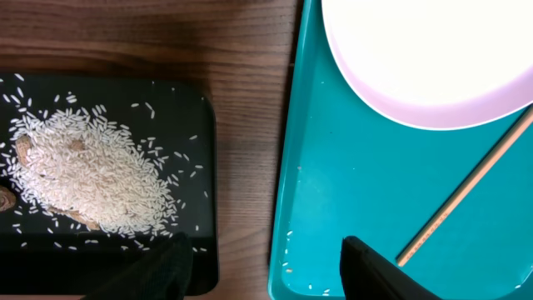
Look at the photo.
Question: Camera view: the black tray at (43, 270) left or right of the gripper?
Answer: left

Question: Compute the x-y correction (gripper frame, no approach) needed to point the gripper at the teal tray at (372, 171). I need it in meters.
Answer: 0.090 meters to the right and 0.044 meters down

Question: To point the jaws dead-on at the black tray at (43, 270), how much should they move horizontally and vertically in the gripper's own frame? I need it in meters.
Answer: 0.201 meters to the left and 0.131 meters down

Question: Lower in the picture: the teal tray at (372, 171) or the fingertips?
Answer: the fingertips

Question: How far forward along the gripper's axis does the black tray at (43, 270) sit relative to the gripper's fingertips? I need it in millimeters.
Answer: 98 millimeters

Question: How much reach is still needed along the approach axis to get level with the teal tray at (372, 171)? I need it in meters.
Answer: 0.128 meters

